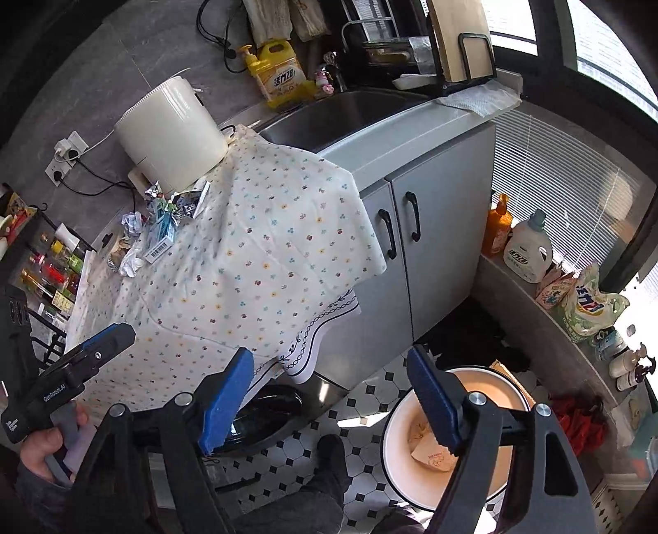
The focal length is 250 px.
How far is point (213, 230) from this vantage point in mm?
330

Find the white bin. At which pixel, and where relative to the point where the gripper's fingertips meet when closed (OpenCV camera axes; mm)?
(494, 386), offset (272, 137, 197)

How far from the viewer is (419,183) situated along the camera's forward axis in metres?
0.385

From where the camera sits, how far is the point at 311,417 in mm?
936

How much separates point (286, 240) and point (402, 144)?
0.686 feet

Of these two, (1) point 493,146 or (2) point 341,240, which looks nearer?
(2) point 341,240

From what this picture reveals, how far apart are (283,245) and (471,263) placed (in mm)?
679

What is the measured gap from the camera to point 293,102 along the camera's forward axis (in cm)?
57.7

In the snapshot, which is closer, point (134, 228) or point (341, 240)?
point (341, 240)

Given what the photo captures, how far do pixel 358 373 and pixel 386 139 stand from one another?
2.530 feet

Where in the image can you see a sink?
[329, 119]

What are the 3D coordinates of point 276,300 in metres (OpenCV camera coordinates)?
(-0.071, 0.025, 0.344)

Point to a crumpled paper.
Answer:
[432,452]

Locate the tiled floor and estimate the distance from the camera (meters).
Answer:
(370,399), 0.972 meters

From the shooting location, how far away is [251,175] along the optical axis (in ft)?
1.193

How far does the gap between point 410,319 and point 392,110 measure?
594 mm

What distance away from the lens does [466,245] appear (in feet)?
2.084

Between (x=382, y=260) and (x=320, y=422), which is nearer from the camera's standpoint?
(x=382, y=260)

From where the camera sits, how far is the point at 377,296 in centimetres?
55.6

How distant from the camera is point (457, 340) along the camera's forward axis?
94.4cm

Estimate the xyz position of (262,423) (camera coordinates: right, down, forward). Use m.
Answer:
(-0.211, 0.454, 0.703)
